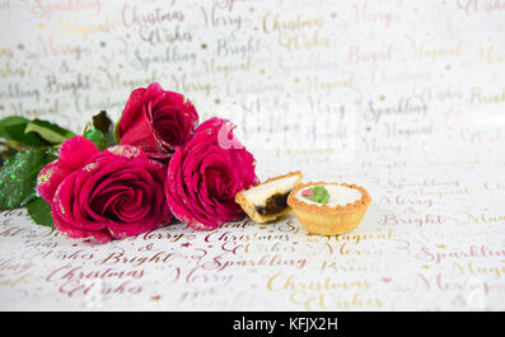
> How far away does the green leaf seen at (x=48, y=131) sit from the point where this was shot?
36.1 centimetres
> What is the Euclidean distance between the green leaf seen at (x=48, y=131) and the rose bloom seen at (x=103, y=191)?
13.5 centimetres
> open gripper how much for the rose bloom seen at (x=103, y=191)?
7.2 centimetres
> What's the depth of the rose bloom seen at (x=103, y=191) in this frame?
25.9 centimetres
